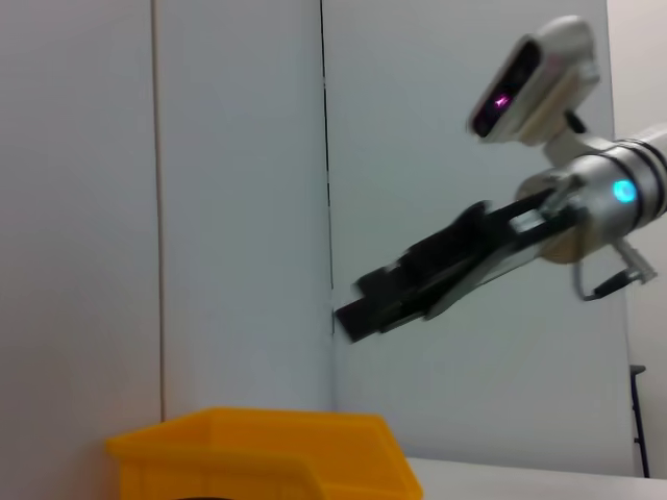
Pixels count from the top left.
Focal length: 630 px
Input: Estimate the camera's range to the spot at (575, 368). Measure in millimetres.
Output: Depth: 810 mm.
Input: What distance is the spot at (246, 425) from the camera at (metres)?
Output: Approximately 0.603 m.
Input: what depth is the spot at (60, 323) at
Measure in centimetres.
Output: The depth is 48.9 cm.
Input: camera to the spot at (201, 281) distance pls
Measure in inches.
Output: That's 25.7 in.
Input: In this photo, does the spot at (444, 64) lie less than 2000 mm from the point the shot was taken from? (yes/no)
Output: Yes
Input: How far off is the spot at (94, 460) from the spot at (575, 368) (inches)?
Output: Just about 23.0 in.
